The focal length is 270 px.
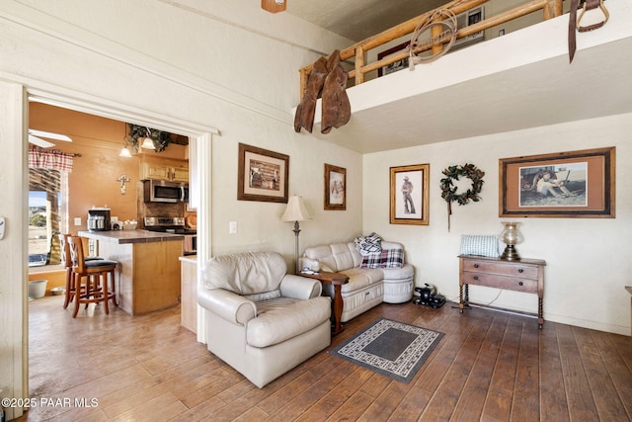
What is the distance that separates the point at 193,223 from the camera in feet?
21.9

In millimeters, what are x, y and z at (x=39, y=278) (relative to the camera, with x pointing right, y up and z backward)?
(-4438, -1076, -4293)

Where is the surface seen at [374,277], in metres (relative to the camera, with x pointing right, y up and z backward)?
(0.80, -0.90, -3.65)

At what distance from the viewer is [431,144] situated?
418 centimetres

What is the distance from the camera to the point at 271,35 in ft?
10.6

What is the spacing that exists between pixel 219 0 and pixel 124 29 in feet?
3.49

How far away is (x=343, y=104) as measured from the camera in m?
2.95

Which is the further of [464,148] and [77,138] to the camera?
[77,138]

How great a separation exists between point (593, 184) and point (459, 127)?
159 centimetres

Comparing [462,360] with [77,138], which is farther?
[77,138]

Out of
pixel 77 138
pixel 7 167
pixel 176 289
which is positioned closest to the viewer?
pixel 7 167

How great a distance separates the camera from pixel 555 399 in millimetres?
1873

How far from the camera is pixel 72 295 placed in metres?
3.71

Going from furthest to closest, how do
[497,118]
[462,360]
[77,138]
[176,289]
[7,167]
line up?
[77,138]
[176,289]
[497,118]
[462,360]
[7,167]

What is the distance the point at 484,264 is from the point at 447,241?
0.72 meters

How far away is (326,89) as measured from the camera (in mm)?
3098

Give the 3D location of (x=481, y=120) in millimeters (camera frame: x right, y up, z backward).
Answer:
(1945, 1068, -3150)

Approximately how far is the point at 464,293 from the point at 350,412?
9.27ft

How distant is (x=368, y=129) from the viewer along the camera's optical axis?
3.51 m

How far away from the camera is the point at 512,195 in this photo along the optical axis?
3547mm

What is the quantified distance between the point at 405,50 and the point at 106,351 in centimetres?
405

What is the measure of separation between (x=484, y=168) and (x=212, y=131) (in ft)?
11.6

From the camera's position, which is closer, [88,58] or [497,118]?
[88,58]
